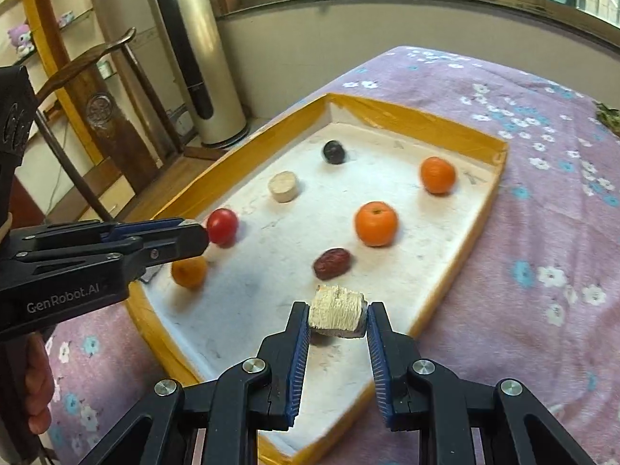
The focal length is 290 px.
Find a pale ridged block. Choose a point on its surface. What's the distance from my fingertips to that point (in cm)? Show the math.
Where the fingertips would meet: at (337, 315), depth: about 12.9 cm
Pale ridged block: at (337, 311), depth: about 11.1 cm
Forward = object depth - fingertip depth = 11.1 - 12.9 = -1.8 cm
Right of the fingertips: about 0.0 cm
Down from the fingertips: about -0.7 cm
Straight-line distance = sqrt(forward^2 + right^2 + down^2) = sqrt((-1.8)^2 + 0.0^2 + (-0.7)^2) = 1.9 cm
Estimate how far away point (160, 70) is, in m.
1.453
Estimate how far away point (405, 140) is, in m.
0.317
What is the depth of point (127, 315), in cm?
21.4
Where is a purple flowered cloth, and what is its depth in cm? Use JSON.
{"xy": [575, 221], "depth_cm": 21.5}
